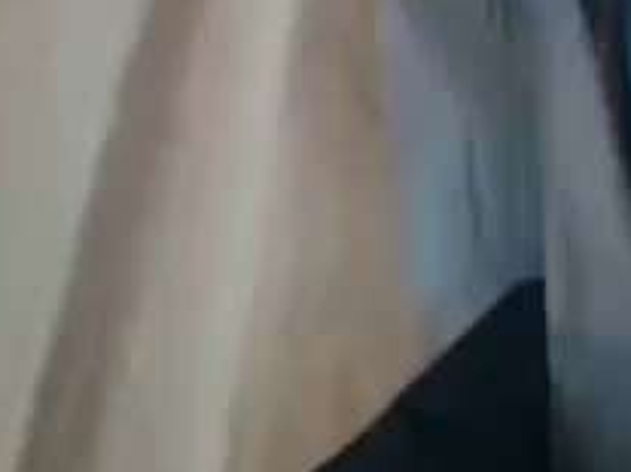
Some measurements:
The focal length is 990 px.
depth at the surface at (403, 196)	27 cm.
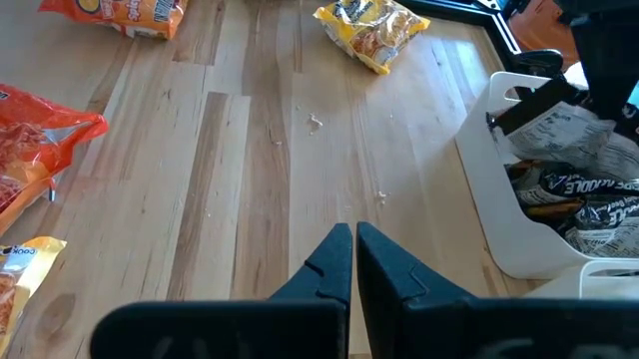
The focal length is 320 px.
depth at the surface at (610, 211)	23 cm.
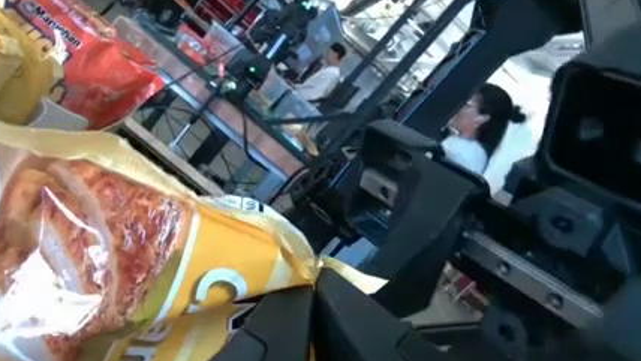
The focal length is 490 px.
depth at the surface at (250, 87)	159 cm.
